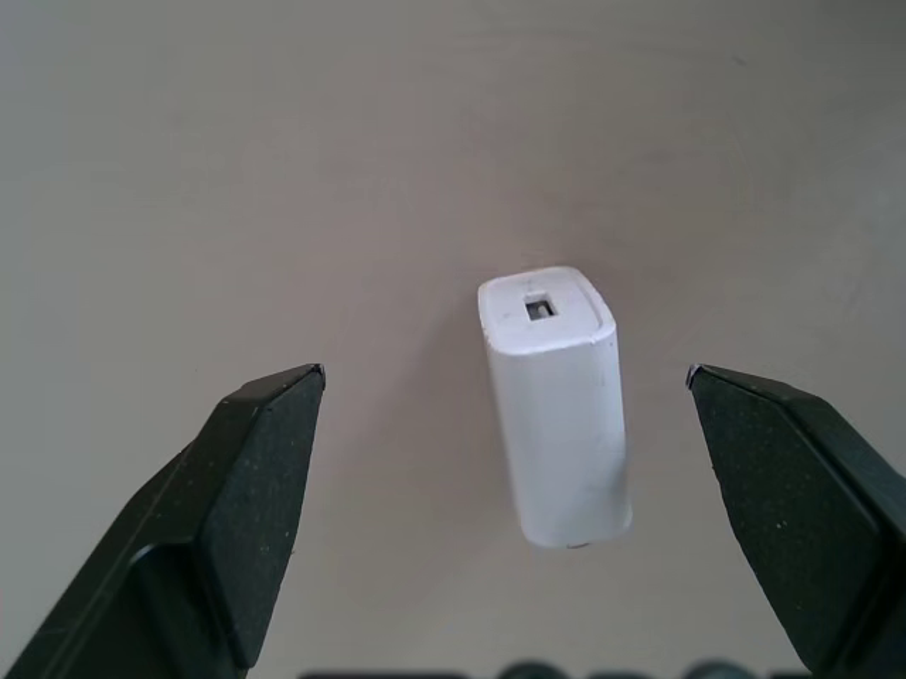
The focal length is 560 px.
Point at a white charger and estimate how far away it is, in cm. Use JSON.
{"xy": [548, 326], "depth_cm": 10.3}
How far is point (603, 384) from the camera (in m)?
0.100
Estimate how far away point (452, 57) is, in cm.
11.6
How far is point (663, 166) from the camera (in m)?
0.125
